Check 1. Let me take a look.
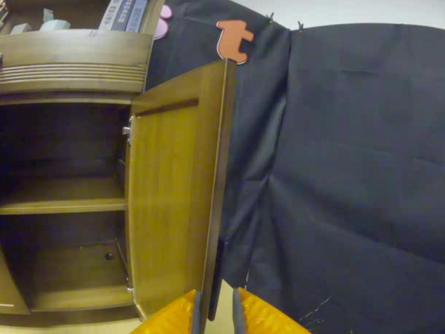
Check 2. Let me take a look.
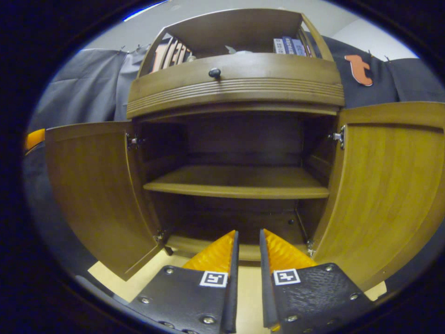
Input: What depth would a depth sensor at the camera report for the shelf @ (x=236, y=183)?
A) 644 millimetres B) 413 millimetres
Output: B
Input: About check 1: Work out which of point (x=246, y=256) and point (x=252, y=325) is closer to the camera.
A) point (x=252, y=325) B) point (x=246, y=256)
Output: A
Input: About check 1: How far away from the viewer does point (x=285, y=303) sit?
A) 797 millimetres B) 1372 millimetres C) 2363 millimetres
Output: A
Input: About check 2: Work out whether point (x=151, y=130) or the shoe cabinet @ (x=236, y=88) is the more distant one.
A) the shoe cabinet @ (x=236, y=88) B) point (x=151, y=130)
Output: B
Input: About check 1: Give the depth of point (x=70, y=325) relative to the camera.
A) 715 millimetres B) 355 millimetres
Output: B
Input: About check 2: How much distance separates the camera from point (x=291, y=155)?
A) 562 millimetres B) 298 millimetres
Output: A
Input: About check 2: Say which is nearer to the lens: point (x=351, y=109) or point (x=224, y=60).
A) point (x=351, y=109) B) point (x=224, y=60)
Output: A
